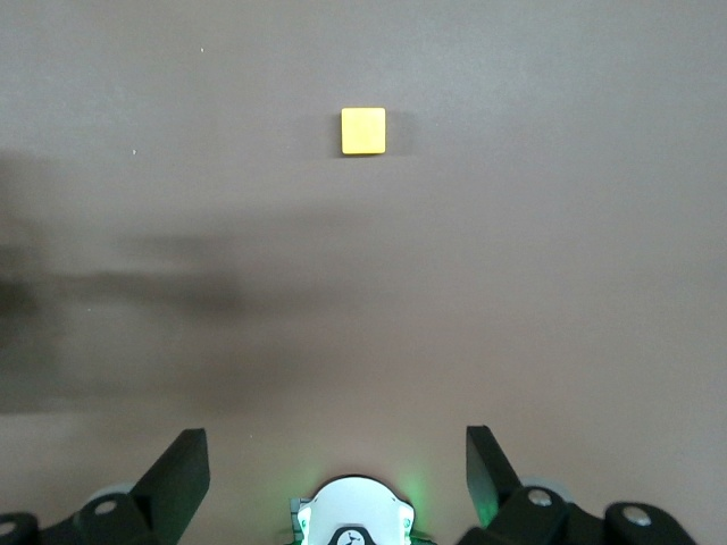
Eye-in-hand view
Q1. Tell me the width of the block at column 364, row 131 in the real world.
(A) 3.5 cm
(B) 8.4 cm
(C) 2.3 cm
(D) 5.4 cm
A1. D

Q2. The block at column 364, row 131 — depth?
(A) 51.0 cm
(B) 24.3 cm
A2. A

